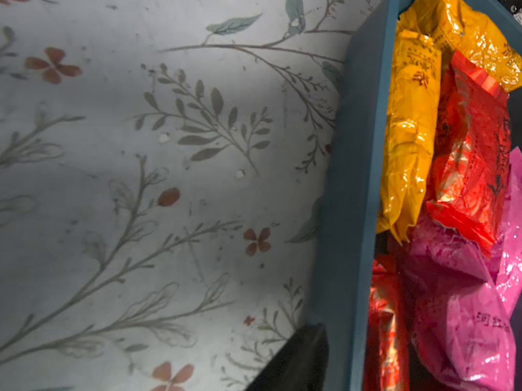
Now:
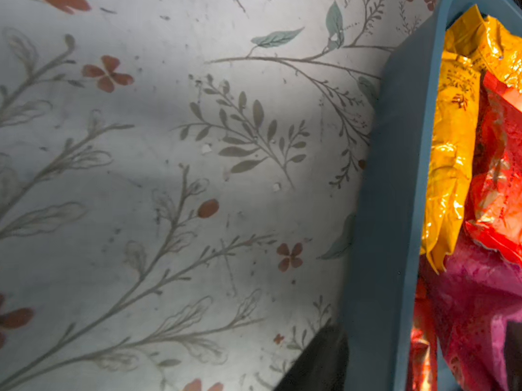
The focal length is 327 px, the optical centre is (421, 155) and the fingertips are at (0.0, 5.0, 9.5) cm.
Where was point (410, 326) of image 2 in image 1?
[367, 297]
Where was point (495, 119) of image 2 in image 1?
[460, 100]
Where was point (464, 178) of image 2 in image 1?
[426, 153]
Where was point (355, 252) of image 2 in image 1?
[323, 234]
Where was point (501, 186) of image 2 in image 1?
[462, 167]
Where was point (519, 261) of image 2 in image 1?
[478, 239]
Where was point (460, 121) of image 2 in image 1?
[421, 99]
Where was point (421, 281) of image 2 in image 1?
[389, 256]
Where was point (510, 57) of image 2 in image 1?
[472, 33]
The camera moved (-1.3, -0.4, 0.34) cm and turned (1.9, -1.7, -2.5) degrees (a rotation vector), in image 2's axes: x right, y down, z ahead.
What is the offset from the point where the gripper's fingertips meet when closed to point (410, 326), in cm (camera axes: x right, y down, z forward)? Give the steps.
In image 1: (367, 297)
Lens distortion: small
Without the rotation = (367, 297) rotated by (-1.9, 1.7, 2.5) degrees = (370, 307)
Parallax in x = 370 − 410 = -40 px
Pixels from centre = 370 − 421 = -51 px
Depth = (focal length × move right − pixels from centre × move ahead) / parallax = (327 × (-1.3) − (-51) × 0.34) / (-40) = (-425.1 − (-17.34)) / (-40) = -407.76 / (-40) = 10.2 cm
Right of the camera ≈ -0.3 cm
Down from the camera ≈ 5.0 cm
From the fingertips = (right, down, depth) − fingertips = (-0.3, 5.0, 10.2) − (0.0, 5.0, 9.5) = (-0.3, 0.0, 0.7) cm
Is that point where the fingertips would close? maybe
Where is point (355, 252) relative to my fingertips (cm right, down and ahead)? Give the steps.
In image 1: (323, 234)
Lens distortion: small
Without the rotation = (323, 234) rotated by (-1.9, 1.7, 2.5) degrees = (329, 241)
Parallax in x = 329 − 355 = -26 px
Pixels from centre = 329 − 421 = -92 px
Depth = (focal length × move right − pixels from centre × move ahead) / parallax = (327 × (-1.3) − (-92) × 0.34) / (-26) = (-425.1 − (-31.28)) / (-26) = -393.82 / (-26) = 15.1 cm
Right of the camera ≈ -3.0 cm
Down from the camera ≈ 4.2 cm
From the fingertips = (right, down, depth) − fingertips = (-3.0, 4.2, 15.1) − (0.0, 5.0, 9.5) = (-3.0, -0.8, 5.6) cm
Is that point where the fingertips would close? no
